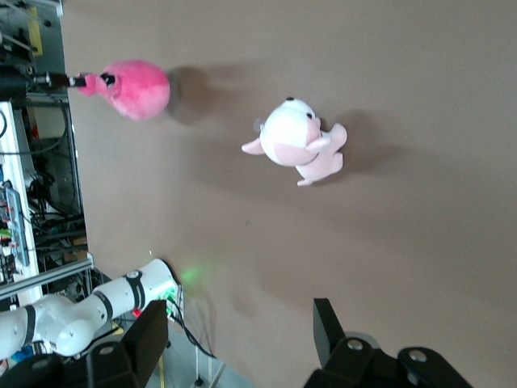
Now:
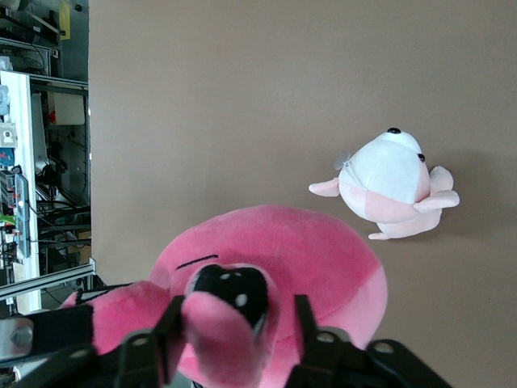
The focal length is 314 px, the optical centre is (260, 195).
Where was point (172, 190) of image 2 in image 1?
[152, 177]
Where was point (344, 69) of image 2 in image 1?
[268, 59]
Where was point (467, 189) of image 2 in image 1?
[357, 137]
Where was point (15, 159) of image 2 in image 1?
[4, 175]
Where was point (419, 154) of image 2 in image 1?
[308, 114]
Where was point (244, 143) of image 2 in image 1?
[204, 128]
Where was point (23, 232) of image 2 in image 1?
[19, 243]
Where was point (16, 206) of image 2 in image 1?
[10, 219]
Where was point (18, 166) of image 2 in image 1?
[8, 181]
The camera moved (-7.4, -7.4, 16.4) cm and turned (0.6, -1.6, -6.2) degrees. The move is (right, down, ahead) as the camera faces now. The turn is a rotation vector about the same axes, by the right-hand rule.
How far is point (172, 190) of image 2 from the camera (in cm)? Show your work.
Same point in image 1: (152, 177)
Lens distortion: small
Without the rotation = (152, 177) rotated by (-0.6, 1.6, 6.2) degrees = (164, 169)
Disparity in y = 169 - 190 = -21 px
Pixels from centre = 169 - 195 = -26 px
Depth = (focal length * move down - pixels from centre * move ahead) / disparity = (314 * (-7.4) - (-26) * 16.4) / (-21) = (-2323.6 - (-426.4)) / (-21) = -1897.2 / (-21) = 90.3 cm
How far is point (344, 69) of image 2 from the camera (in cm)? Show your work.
Same point in image 1: (268, 59)
Lens distortion: small
Without the rotation = (268, 59) rotated by (-0.6, 1.6, 6.2) degrees = (291, 65)
Disparity in x = 291 - 344 = -53 px
Pixels from centre = 291 - 260 = 31 px
Depth = (focal length * move right - pixels from centre * move ahead) / disparity = (314 * (-7.4) - 31 * 16.4) / (-53) = (-2323.6 - 508.4) / (-53) = -2832 / (-53) = 53.4 cm
